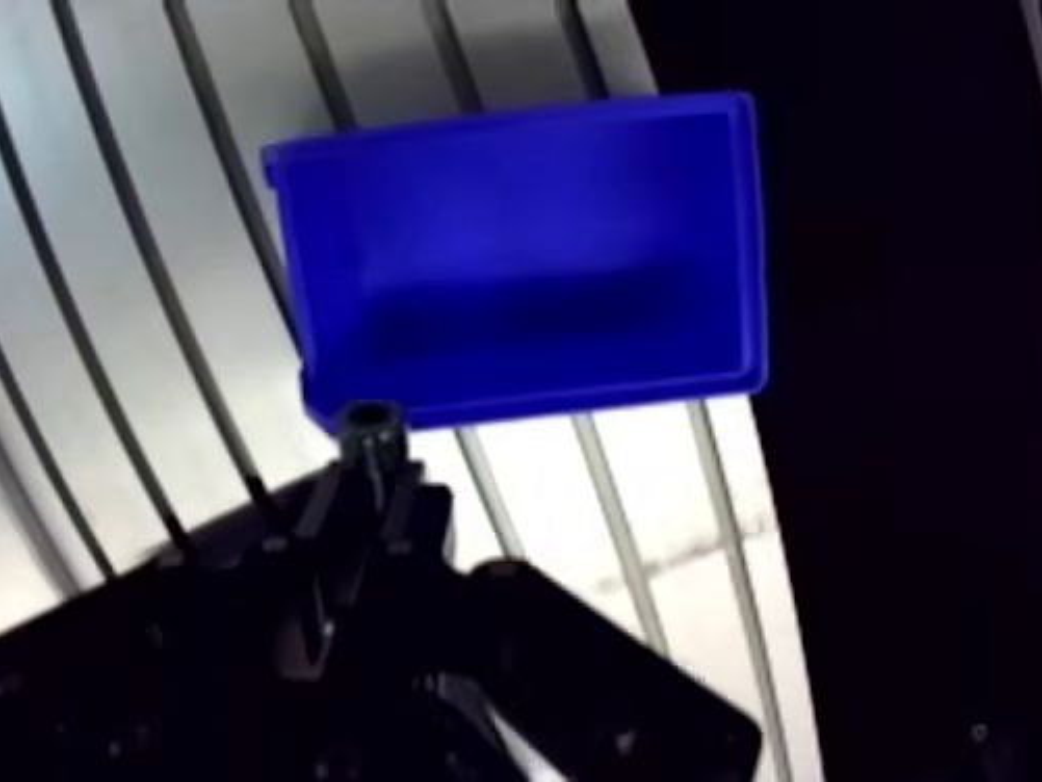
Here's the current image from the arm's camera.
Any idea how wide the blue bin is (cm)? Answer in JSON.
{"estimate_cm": 10.1}
